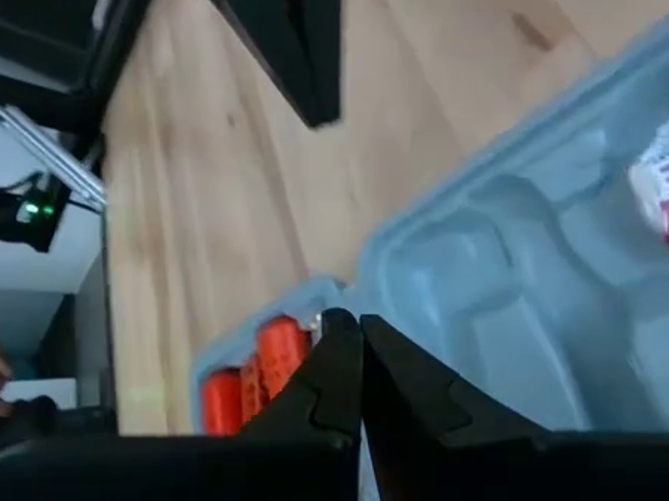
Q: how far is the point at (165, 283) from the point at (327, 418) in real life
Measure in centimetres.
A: Around 30.5 cm.
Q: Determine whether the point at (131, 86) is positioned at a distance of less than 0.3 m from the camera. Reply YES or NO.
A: NO.
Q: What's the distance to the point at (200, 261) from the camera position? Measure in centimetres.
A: Around 29.9 cm.
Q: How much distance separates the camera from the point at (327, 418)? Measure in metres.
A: Around 0.061 m.
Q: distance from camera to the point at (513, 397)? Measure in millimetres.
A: Around 125 mm.
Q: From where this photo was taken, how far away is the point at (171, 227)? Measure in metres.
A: Around 0.342 m.
